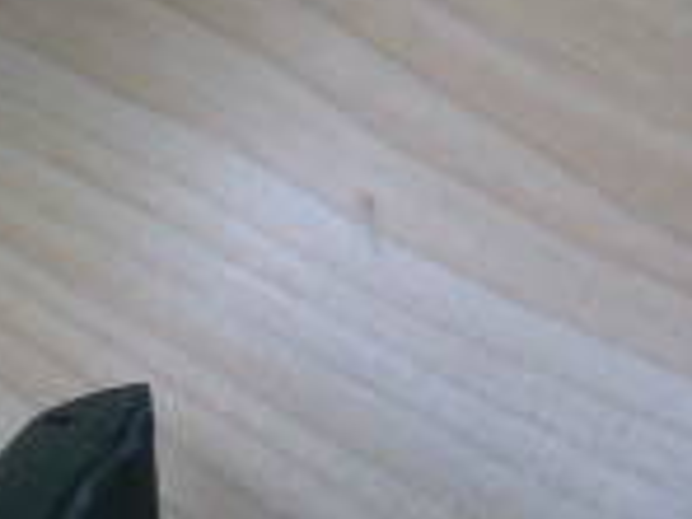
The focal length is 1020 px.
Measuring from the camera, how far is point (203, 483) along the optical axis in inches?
4.46

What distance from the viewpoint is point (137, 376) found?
0.122m

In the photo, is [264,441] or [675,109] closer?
[264,441]

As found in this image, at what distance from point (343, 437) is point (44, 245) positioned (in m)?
0.049

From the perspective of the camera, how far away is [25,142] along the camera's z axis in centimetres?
14.7

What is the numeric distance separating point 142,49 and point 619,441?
91 mm

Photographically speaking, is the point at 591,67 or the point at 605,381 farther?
the point at 591,67

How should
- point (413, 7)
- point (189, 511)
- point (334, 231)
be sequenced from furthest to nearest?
point (413, 7) > point (334, 231) > point (189, 511)

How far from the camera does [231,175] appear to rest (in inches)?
5.54

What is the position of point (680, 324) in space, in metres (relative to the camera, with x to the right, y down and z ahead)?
(0.041, 0.008, 0.122)

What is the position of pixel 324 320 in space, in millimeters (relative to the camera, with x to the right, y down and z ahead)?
(-2, 8, 126)

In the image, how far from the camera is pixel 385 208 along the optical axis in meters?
0.136

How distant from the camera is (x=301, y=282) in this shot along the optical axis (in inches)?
5.09

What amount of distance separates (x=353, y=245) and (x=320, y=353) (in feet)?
0.055

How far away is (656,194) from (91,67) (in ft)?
0.273

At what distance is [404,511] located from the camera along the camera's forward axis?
11.0 cm

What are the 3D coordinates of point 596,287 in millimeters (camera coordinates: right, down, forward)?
(31, 4, 127)

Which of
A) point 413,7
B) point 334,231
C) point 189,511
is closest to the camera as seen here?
point 189,511

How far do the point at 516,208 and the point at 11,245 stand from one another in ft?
0.217

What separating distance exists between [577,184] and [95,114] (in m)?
0.068

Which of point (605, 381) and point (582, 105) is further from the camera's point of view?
point (582, 105)

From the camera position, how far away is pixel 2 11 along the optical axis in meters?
0.163

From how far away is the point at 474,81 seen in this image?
0.149 m
